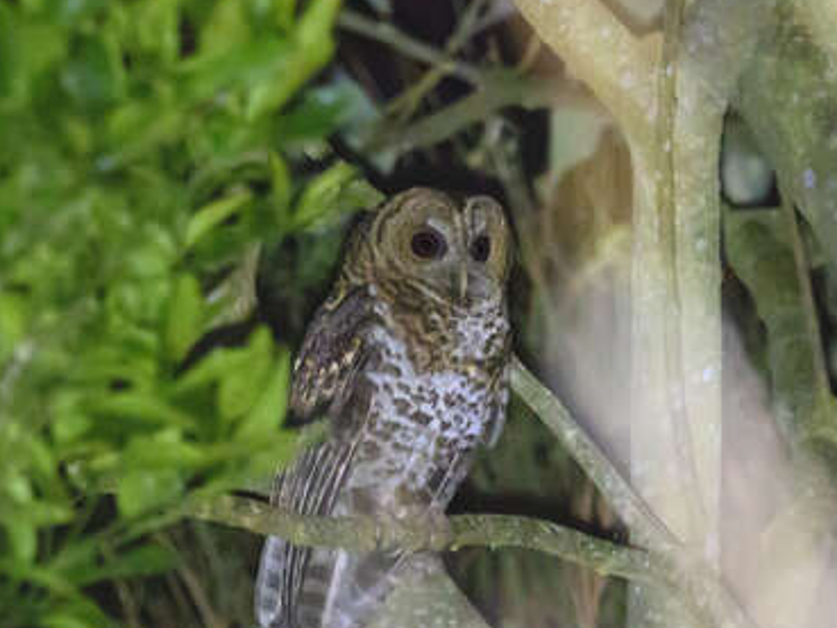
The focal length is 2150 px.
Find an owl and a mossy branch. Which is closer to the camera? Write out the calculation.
Owl: pixel (389, 402), depth ≈ 160.7 cm
Mossy branch: pixel (438, 538), depth ≈ 135.0 cm
Comparison: 135.0 < 160.7
Closer: mossy branch
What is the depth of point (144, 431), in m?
0.971
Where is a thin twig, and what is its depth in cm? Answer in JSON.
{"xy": [593, 461], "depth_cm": 134.8}
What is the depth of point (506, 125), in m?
2.044
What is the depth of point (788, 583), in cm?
161.8
